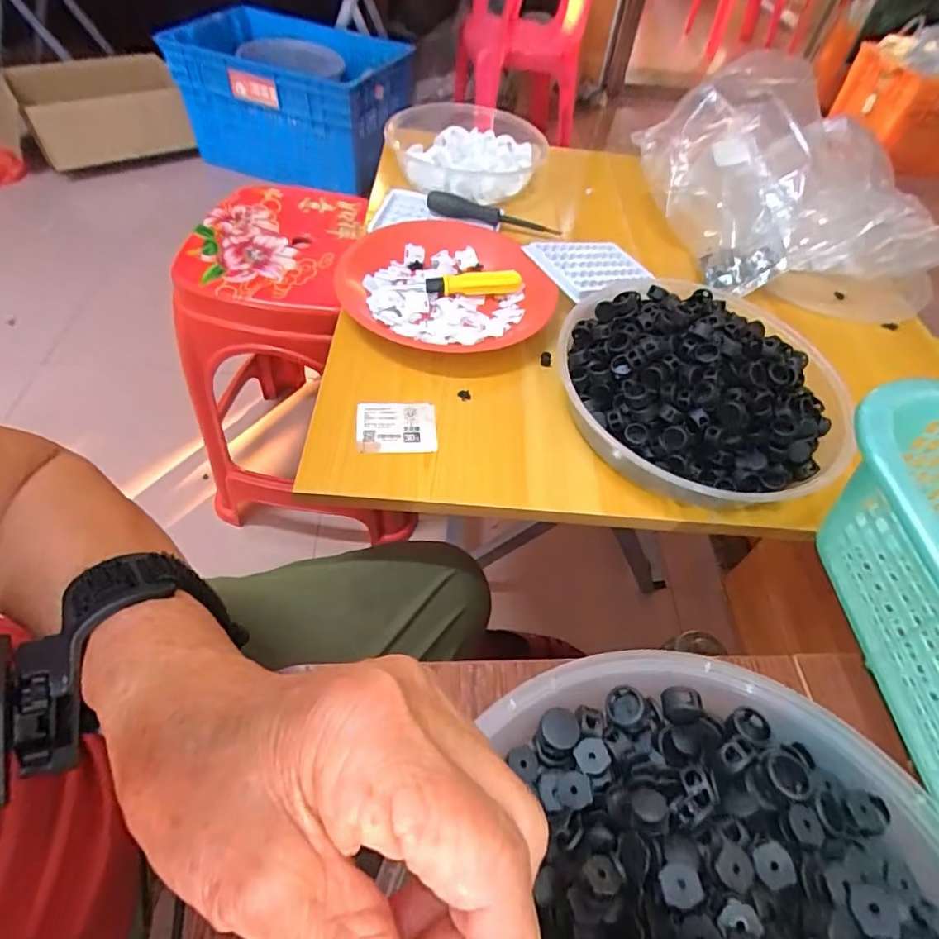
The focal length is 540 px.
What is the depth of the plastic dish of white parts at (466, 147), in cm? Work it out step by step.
Endpoints: (384, 129), (544, 159)
Actual size ~ 19.8 cm
Apparent size = sqrt((544 - 384)**2 + (159 - 129)**2) = 163 px
Distance from the camera = focal length * actual size / apparent size = 540 * 19.8 / 163 = 65.6 cm
